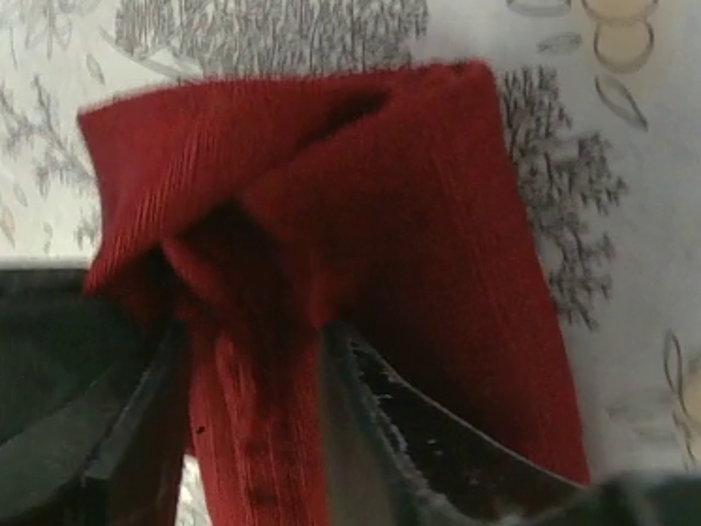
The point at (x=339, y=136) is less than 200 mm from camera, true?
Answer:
Yep.
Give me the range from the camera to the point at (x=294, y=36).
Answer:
156 mm.
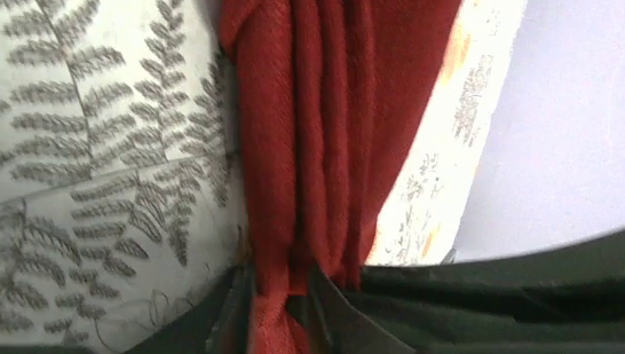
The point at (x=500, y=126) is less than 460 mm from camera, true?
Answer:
Nope.
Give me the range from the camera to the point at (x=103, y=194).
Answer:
91 mm.
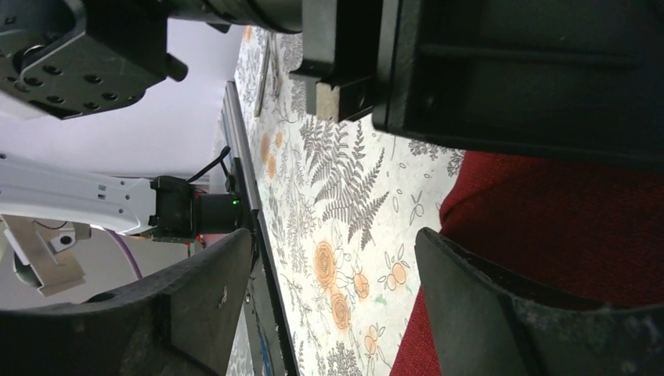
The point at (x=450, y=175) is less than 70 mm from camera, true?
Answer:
Nope.
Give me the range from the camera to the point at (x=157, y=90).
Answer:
652 mm.
